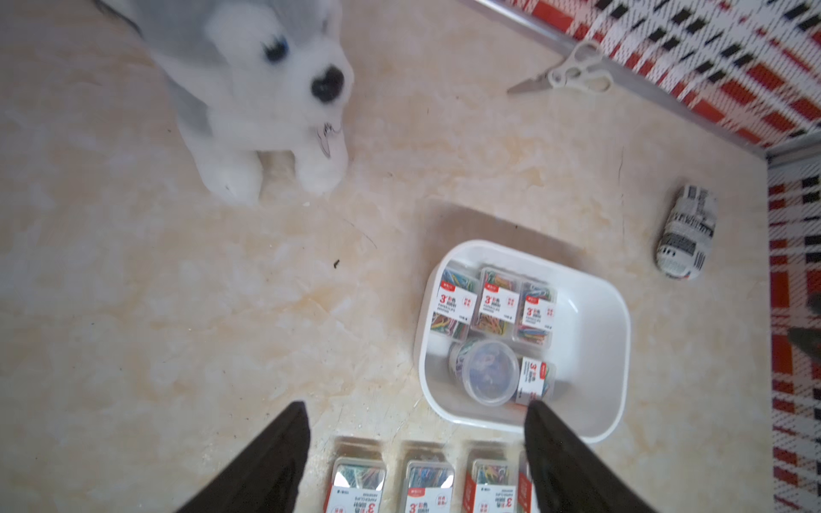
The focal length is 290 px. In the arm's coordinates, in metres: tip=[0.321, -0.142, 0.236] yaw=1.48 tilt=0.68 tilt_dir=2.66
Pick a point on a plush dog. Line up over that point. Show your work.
Plush dog: pixel (252, 61)
Where the gripper would land: (352, 337)
Error right in the image ≈ -0.068 m
Error up in the image ≈ 0.145 m
Image right, in the arm's axes = (cos(yaw), sin(yaw)) = (cos(1.48), sin(1.48)) = (0.091, 0.996)
Image up, in the arm's axes = (-sin(yaw), cos(yaw)) = (-0.996, 0.091)
Move = error right × image right + error up × image up = -0.068 × (0.091, 0.996) + 0.145 × (-0.996, 0.091) = (-0.151, -0.055) m
Target = tip + move = (0.321, -0.142) + (-0.151, -0.055) = (0.170, -0.197) m
Length of the move = √((-0.151)² + (-0.055)²) = 0.161 m
Lined up before the move (within 0.02 m)? 0.161 ≥ 0.02, so no
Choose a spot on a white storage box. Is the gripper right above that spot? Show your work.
White storage box: pixel (588, 351)
Where the gripper would land: (352, 337)
Error right in the image ≈ 0.295 m
Error up in the image ≈ -0.024 m
Image right, in the arm's axes = (cos(yaw), sin(yaw)) = (cos(1.48), sin(1.48)) = (0.091, 0.996)
Image up, in the arm's axes = (-sin(yaw), cos(yaw)) = (-0.996, 0.091)
Move = error right × image right + error up × image up = 0.295 × (0.091, 0.996) + (-0.024) × (-0.996, 0.091) = (0.051, 0.292) m
Target = tip + move = (0.321, -0.142) + (0.051, 0.292) = (0.372, 0.150) m
Length of the move = √(0.051² + 0.292²) = 0.296 m
Lined up (within 0.02 m)? 0.296 ≥ 0.02, so no
